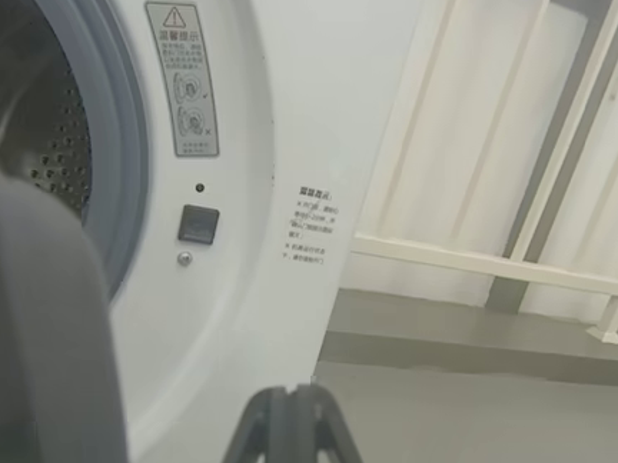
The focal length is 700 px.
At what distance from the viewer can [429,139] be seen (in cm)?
156.6

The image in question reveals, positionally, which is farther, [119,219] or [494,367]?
[494,367]

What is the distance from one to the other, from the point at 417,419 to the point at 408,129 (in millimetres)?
600

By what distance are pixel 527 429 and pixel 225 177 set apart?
1.145 m

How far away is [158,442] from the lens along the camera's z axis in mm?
441

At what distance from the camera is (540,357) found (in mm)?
1626

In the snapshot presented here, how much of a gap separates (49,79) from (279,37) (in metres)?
0.127

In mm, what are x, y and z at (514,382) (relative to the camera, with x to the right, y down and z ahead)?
(478, 354, 1595)

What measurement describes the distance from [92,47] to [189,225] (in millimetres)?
111

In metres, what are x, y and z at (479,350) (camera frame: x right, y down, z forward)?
(0.390, 0.276, 1.574)

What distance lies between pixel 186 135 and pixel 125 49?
55mm

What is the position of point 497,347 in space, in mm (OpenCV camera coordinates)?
(433, 272, 1588)

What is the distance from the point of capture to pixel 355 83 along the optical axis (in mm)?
420

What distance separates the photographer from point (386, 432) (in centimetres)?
122.1

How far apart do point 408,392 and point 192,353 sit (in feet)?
3.395

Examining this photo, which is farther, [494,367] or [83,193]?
[494,367]

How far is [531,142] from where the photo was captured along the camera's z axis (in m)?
1.631

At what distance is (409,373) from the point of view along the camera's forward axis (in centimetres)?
150.3

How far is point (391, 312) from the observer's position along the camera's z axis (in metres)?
1.636

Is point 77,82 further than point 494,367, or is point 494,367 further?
point 494,367

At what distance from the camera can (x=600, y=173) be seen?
1.669 meters
